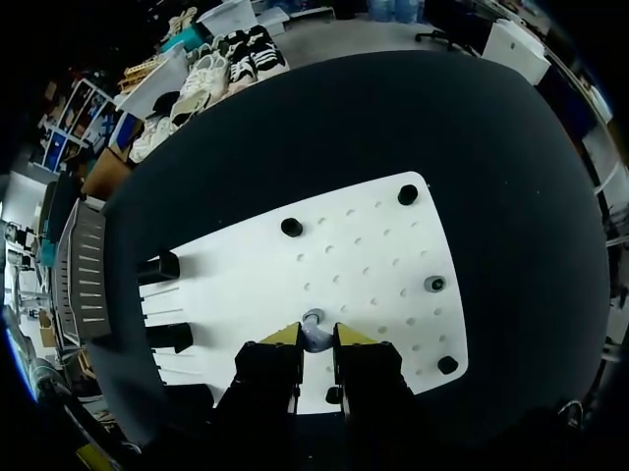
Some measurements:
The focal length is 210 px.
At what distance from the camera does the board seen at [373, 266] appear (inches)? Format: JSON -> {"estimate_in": 5.1}
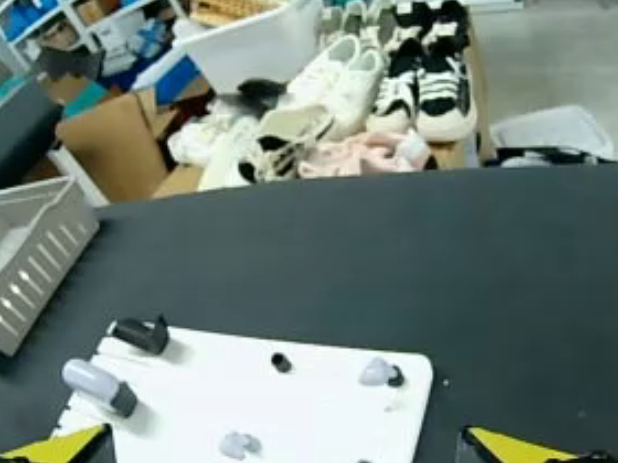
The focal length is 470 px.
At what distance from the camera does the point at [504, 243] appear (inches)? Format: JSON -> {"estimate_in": 12.7}
